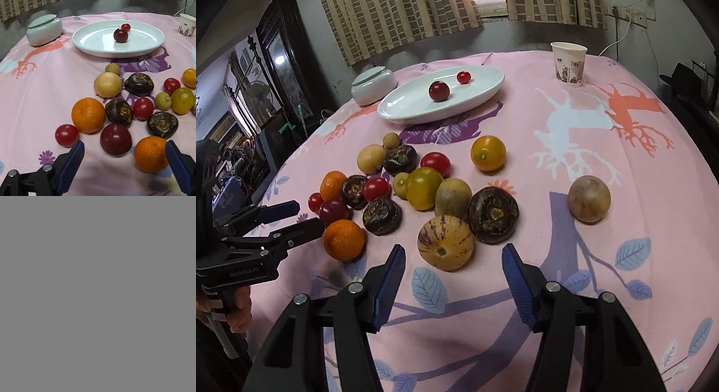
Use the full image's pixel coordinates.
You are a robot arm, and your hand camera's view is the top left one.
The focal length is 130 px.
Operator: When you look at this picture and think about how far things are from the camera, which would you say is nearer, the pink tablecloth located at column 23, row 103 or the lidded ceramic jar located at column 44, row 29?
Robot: The pink tablecloth
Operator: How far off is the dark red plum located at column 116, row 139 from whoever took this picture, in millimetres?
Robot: Roughly 139 mm
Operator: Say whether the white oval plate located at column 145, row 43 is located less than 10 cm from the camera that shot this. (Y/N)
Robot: N
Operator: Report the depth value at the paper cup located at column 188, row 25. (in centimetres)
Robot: Roughly 32.2 cm
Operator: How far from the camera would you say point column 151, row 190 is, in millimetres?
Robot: Roughly 115 mm
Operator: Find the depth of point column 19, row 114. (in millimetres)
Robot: Roughly 217 mm
